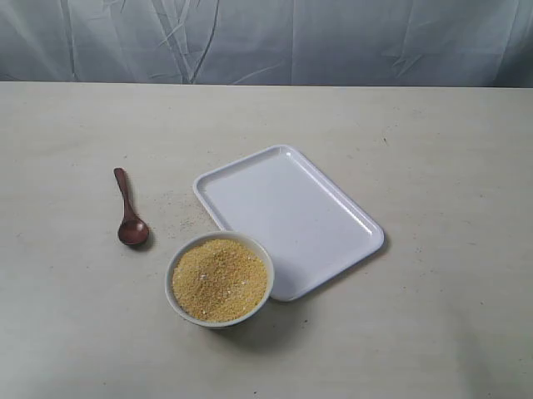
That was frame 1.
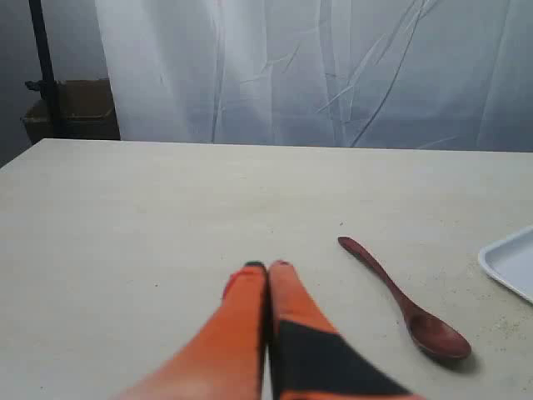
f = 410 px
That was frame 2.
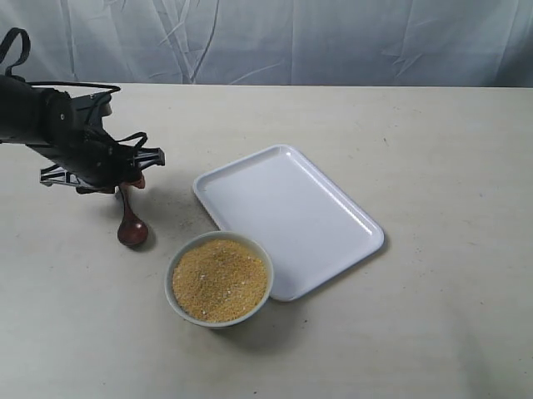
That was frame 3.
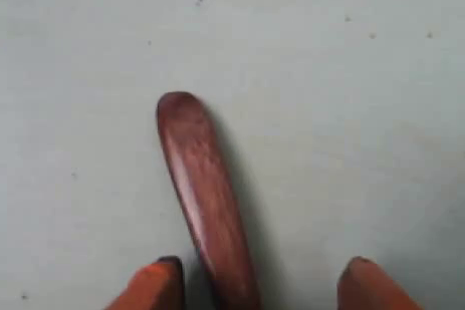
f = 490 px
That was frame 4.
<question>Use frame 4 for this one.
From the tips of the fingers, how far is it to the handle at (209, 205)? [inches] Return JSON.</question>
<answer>{"result_in": 1.0}</answer>
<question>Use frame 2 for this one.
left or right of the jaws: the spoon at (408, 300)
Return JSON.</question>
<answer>{"result": "right"}</answer>
